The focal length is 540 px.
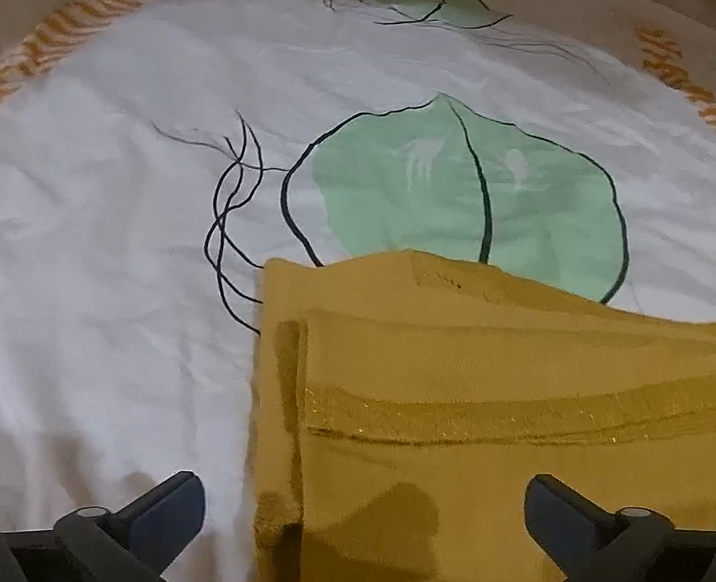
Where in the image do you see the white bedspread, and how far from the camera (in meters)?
(32, 308), 0.214 meters

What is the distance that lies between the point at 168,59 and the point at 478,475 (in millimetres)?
428

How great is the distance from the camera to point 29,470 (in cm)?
15.8

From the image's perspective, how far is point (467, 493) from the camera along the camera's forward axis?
0.177 meters

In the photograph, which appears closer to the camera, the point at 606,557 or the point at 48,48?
the point at 606,557

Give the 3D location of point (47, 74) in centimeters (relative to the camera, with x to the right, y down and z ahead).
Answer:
(-27.3, -20.1, 39.4)

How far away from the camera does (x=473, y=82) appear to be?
0.476 metres

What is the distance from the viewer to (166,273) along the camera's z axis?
0.245m

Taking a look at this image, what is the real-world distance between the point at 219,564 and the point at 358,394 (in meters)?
0.083

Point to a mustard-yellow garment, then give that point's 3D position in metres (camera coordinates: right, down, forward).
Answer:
(481, 423), at (0.048, 0.051, 0.200)

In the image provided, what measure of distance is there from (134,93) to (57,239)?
0.178 m

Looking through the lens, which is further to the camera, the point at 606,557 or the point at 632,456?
the point at 632,456

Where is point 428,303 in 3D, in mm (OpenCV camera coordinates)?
(33, 6, 251)

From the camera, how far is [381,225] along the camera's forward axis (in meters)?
0.303

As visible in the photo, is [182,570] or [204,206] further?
[204,206]

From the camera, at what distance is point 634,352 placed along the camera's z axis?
0.235 m

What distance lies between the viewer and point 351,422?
192 mm

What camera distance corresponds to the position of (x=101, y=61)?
1.372ft

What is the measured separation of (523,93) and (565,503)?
452 mm
